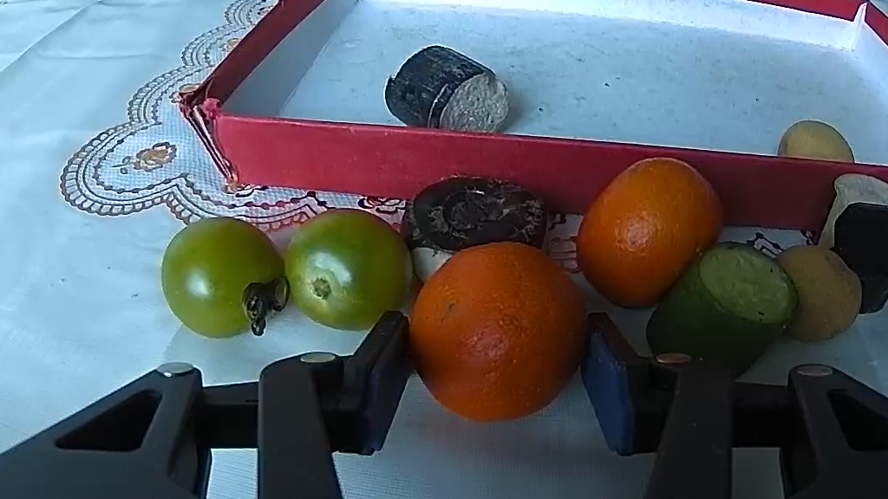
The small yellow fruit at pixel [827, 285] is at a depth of 165 mm.
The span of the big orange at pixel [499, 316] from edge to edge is 37 mm.
